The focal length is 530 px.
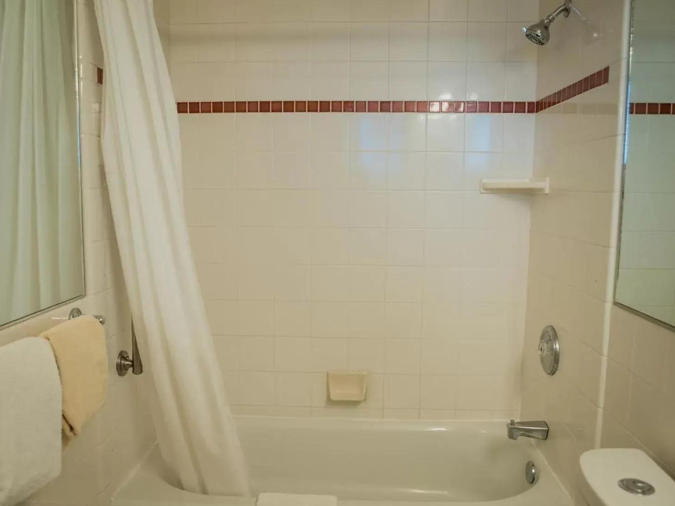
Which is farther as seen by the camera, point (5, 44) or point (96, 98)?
point (96, 98)

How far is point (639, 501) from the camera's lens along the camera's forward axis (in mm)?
1052

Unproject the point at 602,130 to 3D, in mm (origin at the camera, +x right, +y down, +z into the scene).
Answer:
(792, -367, 1605)

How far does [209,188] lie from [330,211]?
0.53m

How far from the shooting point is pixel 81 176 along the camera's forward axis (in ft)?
5.24

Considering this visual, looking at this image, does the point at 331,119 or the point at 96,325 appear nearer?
the point at 96,325

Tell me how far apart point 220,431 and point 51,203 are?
0.89 meters

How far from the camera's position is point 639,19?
1470 millimetres

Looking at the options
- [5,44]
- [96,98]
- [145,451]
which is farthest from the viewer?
[145,451]

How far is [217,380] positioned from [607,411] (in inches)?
47.3

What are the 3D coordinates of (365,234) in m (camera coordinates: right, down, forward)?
(0.12, -0.08, 2.27)

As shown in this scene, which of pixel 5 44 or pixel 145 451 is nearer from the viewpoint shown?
pixel 5 44

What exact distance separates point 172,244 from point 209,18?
110cm

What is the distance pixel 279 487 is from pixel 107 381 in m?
1.03

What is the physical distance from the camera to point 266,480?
2284mm

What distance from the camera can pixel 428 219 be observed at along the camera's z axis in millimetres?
2259

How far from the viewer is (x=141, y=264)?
1626 mm

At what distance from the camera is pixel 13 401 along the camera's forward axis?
1083 millimetres

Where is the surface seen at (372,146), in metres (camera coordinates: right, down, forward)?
(0.15, -0.45, 2.23)

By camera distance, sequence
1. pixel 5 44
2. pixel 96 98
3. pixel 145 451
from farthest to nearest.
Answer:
pixel 145 451, pixel 96 98, pixel 5 44

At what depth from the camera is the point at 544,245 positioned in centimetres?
209

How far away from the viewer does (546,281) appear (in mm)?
2061

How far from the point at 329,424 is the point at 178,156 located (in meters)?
1.31
